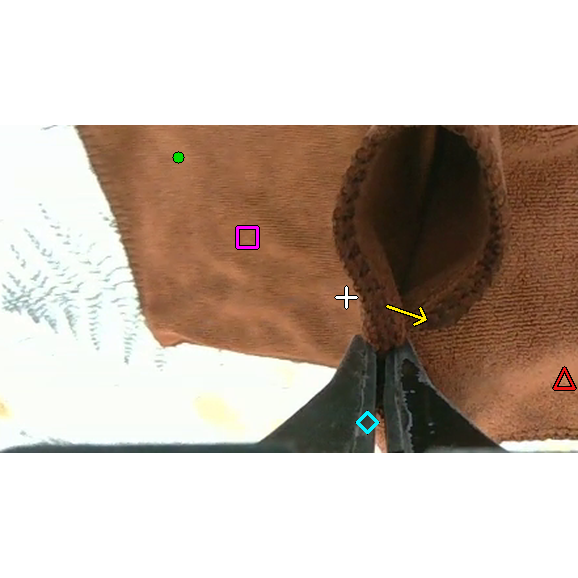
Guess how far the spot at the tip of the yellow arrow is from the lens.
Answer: 5.3 inches
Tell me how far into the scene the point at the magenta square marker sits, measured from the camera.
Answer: 9.8 inches
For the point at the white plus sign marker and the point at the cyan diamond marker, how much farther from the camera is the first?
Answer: 6.1 inches
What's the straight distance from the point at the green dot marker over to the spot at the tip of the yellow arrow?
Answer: 5.7 inches
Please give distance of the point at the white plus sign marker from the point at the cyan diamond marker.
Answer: 6.1 inches
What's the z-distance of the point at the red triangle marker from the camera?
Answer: 7.7 inches
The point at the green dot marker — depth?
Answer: 9.5 inches
